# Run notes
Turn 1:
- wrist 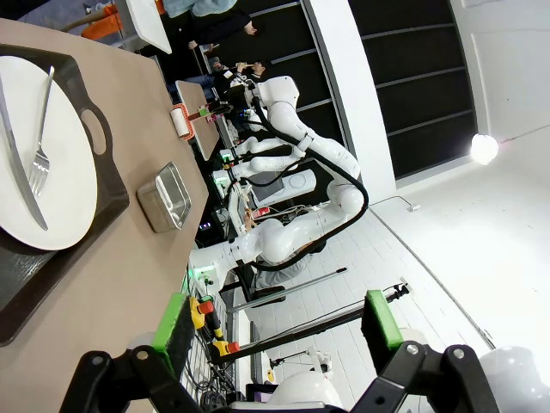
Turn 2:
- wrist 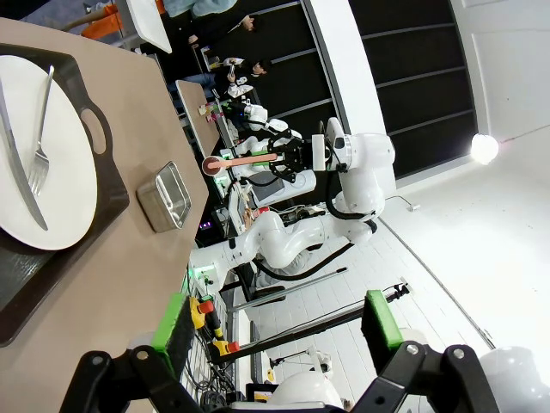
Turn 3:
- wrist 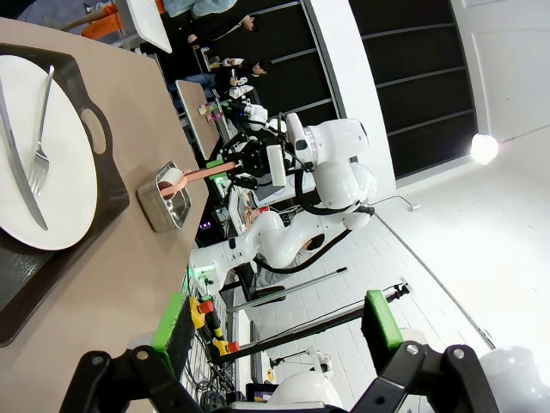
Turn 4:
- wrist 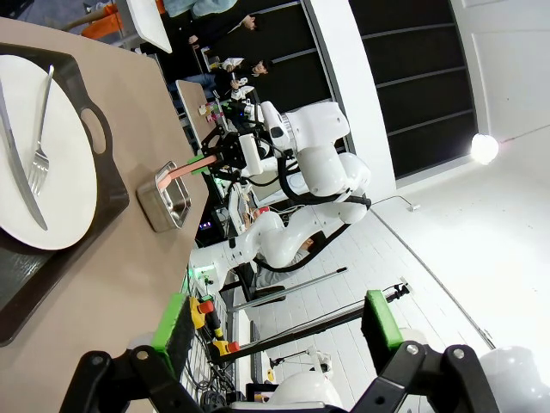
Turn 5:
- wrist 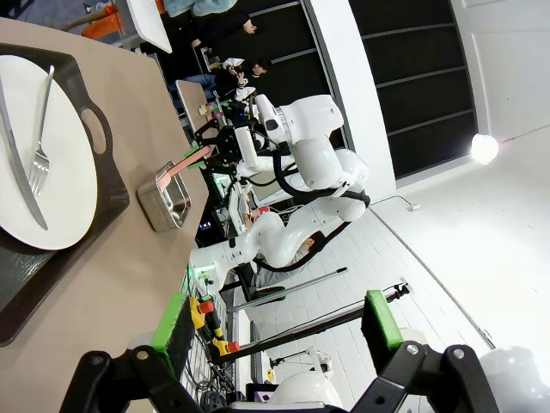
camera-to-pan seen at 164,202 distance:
59 cm.
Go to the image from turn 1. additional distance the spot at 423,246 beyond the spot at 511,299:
137 cm.
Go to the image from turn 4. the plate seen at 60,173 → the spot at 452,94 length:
627 cm.
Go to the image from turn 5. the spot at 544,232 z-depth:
283 cm.
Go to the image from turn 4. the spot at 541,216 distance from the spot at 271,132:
436 cm.
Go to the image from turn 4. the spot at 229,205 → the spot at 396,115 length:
397 cm.
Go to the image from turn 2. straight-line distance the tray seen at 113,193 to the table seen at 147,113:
42 cm.
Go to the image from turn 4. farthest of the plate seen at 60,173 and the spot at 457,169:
The spot at 457,169.
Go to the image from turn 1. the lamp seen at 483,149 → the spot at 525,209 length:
164 cm.
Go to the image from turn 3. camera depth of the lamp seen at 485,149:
264 cm.
